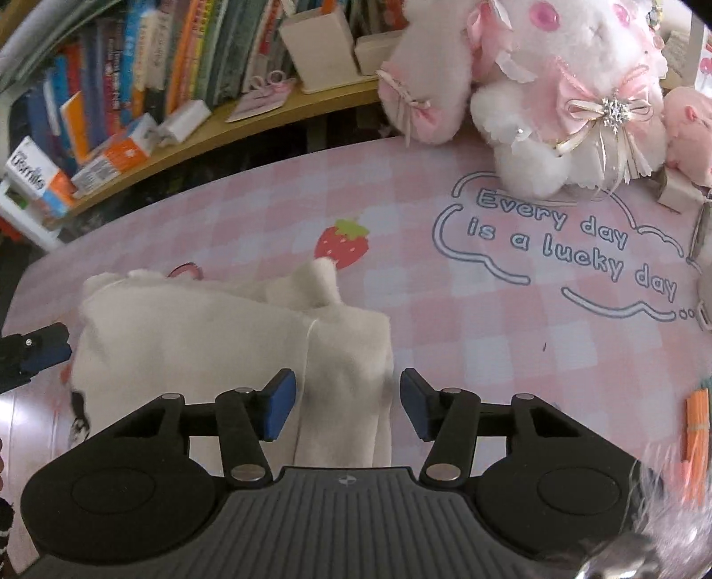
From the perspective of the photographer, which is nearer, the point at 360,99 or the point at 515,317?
the point at 515,317

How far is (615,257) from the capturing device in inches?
6.31

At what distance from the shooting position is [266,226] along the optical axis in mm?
256

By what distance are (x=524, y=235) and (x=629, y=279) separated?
0.08m

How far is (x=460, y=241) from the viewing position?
199mm

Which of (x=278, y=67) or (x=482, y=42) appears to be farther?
(x=278, y=67)

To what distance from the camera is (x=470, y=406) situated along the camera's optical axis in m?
0.08

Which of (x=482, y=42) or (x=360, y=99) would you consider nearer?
(x=482, y=42)

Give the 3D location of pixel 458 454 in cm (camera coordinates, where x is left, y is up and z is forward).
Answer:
(-2.4, -3.3, 6.0)

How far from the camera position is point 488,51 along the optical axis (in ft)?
0.46

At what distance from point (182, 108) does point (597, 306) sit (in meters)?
0.42

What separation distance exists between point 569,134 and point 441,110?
0.09 m

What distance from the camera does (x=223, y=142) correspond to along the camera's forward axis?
300 millimetres

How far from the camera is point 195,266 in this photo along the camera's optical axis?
10.32 inches

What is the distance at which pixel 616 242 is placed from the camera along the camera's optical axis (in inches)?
6.45

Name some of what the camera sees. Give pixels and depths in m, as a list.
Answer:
- pink checked mat (445, 356): 0.172 m
- strawberry (341, 243): 0.226 m
- plush toy (565, 94): 0.133 m

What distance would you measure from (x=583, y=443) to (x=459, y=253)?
154mm

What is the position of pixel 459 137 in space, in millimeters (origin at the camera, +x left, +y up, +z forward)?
(-93, 129, 238)
